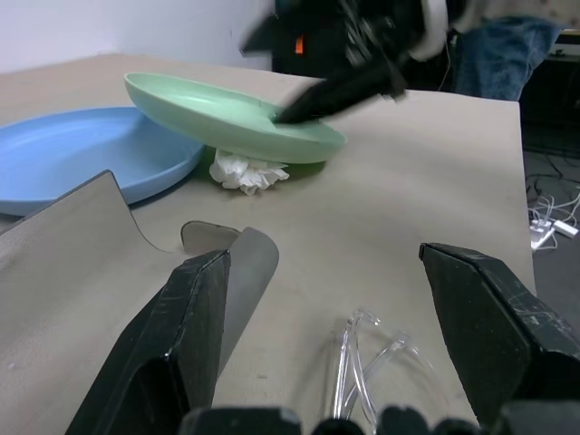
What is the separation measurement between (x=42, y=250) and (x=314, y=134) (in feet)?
0.638

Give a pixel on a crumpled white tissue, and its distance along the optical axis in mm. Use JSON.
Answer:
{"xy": [246, 171], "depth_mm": 269}

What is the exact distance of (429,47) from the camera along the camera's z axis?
219 millimetres

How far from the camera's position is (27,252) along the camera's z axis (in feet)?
0.497

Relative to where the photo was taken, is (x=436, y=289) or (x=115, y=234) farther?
(x=115, y=234)

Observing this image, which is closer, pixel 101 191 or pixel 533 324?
pixel 533 324

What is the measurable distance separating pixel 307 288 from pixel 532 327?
135mm

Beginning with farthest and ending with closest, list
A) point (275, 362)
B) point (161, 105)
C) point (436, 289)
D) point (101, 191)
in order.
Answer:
point (161, 105), point (101, 191), point (275, 362), point (436, 289)

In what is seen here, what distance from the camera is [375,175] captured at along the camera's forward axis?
0.299m

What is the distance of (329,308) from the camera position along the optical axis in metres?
0.180

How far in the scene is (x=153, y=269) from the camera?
199 millimetres

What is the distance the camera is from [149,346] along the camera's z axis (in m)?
0.060

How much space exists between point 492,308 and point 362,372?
0.097 m

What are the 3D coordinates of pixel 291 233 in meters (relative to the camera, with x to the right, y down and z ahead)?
(0.001, 0.007, 0.230)

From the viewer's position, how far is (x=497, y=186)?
0.950 ft

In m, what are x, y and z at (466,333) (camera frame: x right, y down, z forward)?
(0.039, 0.025, 0.078)

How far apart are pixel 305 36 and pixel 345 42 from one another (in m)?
0.031

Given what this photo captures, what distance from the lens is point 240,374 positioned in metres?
0.150
